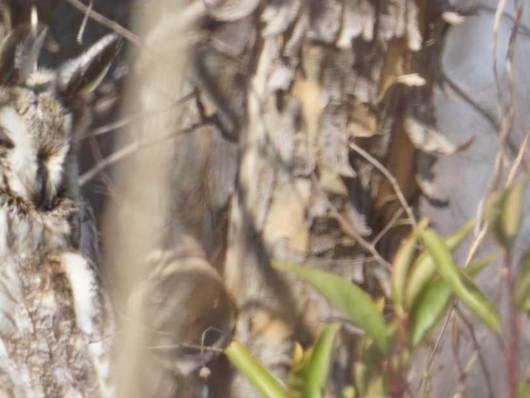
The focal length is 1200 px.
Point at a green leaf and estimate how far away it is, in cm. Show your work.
Position in the image: (345, 300)
Endpoints: (275, 263), (386, 333)
Apparent size = √((386 - 275)² + (333 - 263)²) = 131 px
Real size ≈ 5.6 cm
Depth = focal length × real size / apparent size = 1200 × 5.6 / 131 = 51.3 cm
